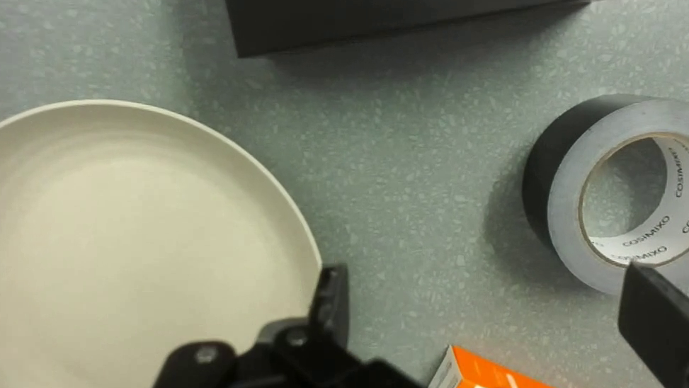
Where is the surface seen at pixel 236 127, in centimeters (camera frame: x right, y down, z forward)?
(-6.8, -4.2, 34.0)

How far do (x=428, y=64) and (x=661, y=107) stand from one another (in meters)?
0.134

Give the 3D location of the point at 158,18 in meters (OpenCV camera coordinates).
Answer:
(-0.110, -0.104, 0.326)

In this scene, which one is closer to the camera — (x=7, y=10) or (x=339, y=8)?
(x=339, y=8)

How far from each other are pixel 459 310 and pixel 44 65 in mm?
312

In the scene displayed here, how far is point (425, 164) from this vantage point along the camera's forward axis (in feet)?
1.116

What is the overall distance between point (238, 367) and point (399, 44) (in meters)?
0.253

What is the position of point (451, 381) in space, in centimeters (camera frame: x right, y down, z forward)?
(7.5, 13.3, 35.6)

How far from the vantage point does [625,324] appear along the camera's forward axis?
0.494 feet

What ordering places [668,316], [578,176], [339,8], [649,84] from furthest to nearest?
[649,84]
[578,176]
[339,8]
[668,316]

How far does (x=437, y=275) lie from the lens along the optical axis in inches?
14.17

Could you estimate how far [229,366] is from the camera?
107mm

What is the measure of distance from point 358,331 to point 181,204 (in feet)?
0.496

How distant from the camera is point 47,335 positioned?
376 mm

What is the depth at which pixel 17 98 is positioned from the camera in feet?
1.119

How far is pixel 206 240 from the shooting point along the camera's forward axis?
0.356m

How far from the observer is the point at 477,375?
0.355 meters

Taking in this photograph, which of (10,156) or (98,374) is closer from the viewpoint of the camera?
(10,156)

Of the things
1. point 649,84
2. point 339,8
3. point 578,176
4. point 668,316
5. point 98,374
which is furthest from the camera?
point 98,374

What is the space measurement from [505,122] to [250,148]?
16.5 cm

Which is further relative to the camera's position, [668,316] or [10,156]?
[10,156]

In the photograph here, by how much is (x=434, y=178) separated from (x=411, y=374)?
6.00 inches

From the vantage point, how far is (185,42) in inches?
12.95
